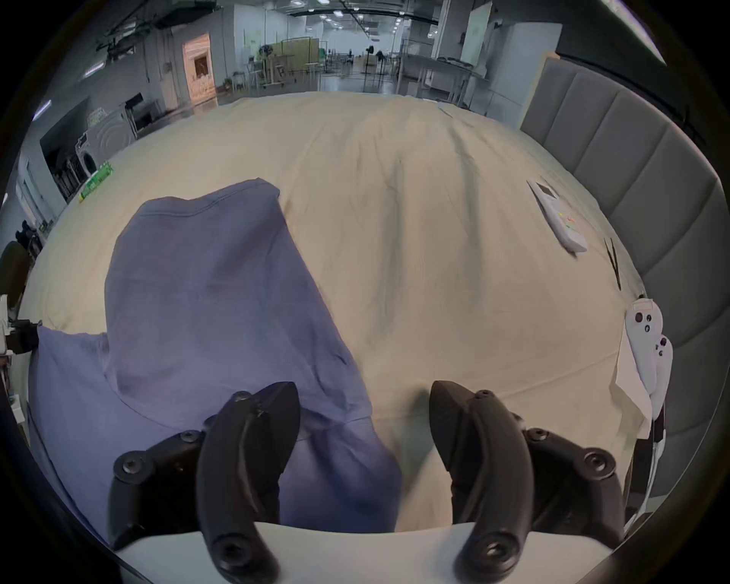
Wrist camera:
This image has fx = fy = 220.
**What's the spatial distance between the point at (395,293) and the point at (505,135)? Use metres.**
0.597 metres

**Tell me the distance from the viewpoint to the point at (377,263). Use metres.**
0.140 metres

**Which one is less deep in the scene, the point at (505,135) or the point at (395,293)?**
the point at (395,293)

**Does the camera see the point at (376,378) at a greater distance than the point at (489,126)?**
no

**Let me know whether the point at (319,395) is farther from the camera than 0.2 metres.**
no

